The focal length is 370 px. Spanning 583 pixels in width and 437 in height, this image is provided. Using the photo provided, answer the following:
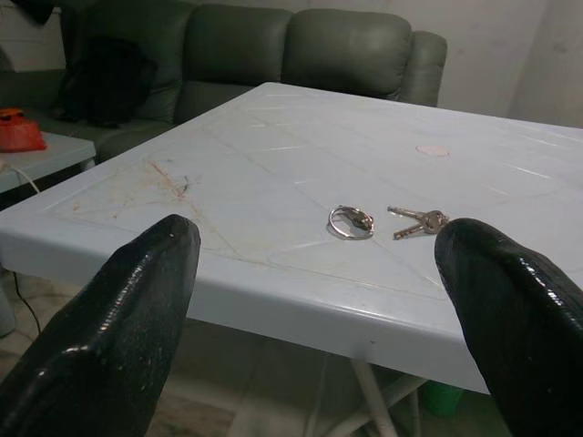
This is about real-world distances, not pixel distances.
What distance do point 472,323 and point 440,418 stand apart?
103.9 centimetres

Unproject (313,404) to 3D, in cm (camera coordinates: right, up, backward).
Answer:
(5.8, -48.7, -94.3)

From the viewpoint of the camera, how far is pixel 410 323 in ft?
0.750

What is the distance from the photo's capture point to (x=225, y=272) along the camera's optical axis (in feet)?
0.848

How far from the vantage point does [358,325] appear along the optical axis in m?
0.231

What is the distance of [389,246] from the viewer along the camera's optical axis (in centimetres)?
30.4

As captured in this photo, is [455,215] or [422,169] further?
[422,169]

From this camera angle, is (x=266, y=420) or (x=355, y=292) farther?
(x=266, y=420)

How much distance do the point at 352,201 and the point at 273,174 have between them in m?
0.100

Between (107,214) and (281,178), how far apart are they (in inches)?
7.06

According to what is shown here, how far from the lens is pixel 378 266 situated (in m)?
0.279

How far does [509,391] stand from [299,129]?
556 mm

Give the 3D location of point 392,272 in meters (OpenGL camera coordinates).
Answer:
(0.074, -0.044, -0.274)

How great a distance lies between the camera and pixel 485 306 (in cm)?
7.9

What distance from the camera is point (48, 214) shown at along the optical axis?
0.999 feet

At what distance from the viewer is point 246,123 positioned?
0.607 metres

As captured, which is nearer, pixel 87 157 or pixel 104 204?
pixel 104 204

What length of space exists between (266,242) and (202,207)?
0.079 m

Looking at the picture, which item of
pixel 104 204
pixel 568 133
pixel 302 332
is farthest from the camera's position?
pixel 568 133

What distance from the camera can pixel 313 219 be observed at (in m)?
0.334

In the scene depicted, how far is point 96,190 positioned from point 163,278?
31.9cm

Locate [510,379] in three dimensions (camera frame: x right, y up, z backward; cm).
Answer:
(4.3, -3.2, -7.2)

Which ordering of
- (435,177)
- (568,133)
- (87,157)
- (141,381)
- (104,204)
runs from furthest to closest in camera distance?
(87,157) > (568,133) > (435,177) > (104,204) > (141,381)
